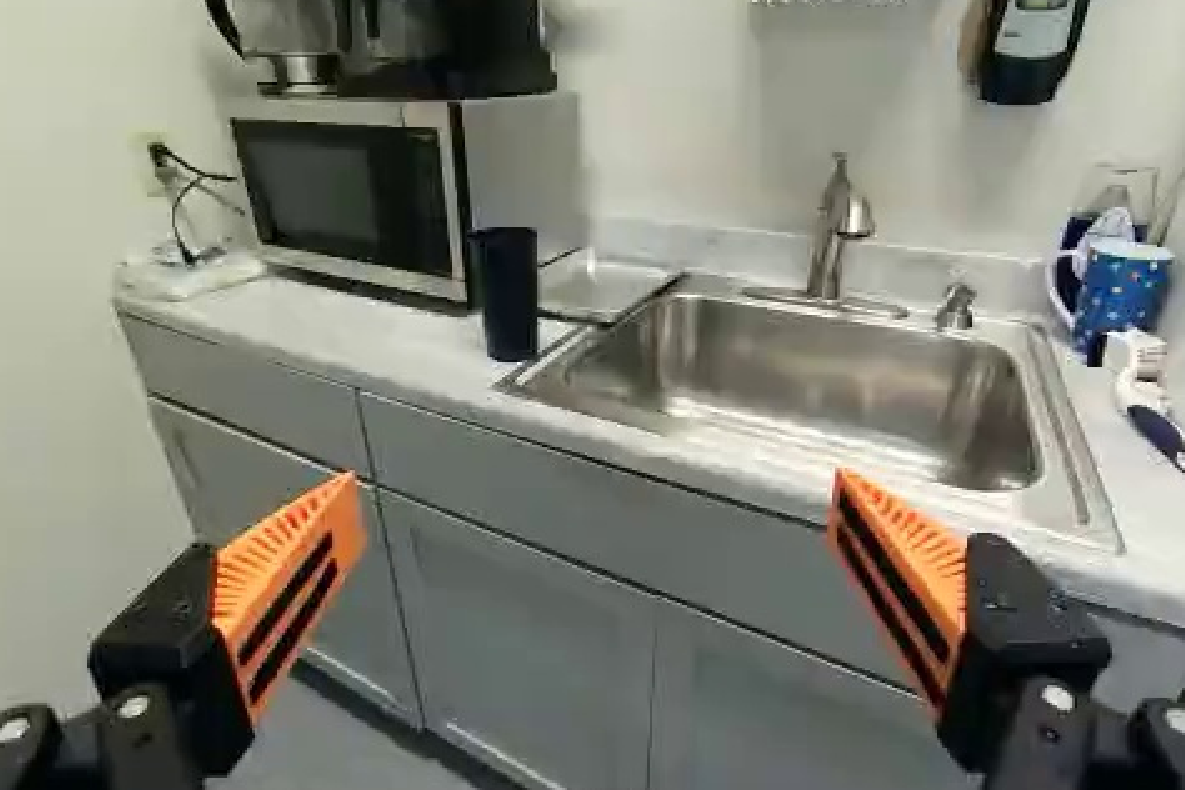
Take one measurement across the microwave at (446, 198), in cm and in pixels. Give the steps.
Physical size ≈ 56.2 cm
Edge pixels: (249, 200), (581, 198)
Apparent size = √((581 − 249)² + (200 − 198)²) = 332 px
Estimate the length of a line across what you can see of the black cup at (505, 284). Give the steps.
Physical size ≈ 16.2 cm
Edge pixels: (502, 228), (509, 360)
Apparent size = √((509 − 502)² + (360 − 228)²) = 132 px
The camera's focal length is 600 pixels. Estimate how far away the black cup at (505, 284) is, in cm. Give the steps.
Distance from the camera = focal length × physical size / apparent size = 600 × 16.2 / 132 = 73.6 cm
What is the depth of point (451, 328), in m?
0.85
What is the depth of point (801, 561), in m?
0.55
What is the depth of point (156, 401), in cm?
103.3
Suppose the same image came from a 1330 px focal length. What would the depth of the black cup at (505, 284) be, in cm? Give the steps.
Distance from the camera = focal length × physical size / apparent size = 1330 × 16.2 / 132 = 163.2 cm
